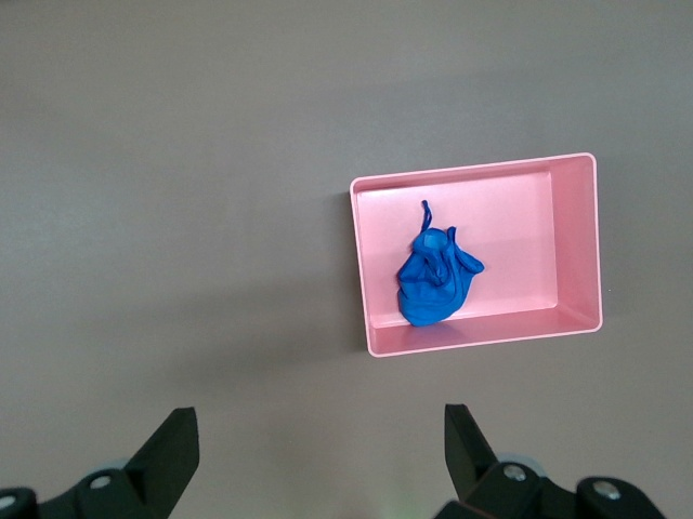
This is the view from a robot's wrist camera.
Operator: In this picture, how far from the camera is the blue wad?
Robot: That's 61.3 centimeters.
